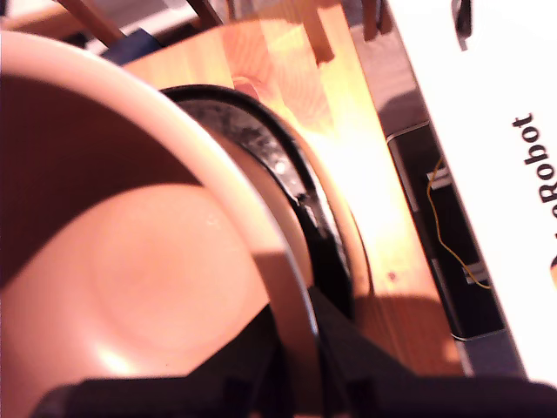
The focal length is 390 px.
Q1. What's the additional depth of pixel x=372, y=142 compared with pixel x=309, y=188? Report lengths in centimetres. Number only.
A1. 16.2

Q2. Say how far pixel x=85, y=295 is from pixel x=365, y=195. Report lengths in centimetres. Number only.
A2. 26.5

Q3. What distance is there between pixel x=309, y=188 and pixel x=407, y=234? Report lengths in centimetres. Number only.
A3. 18.8

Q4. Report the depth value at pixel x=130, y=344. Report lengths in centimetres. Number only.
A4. 16.5

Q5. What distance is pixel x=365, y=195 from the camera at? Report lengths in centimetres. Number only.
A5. 36.9

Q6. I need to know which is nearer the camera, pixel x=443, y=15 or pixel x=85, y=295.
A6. pixel x=85, y=295

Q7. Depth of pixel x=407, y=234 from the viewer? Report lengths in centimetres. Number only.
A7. 36.1

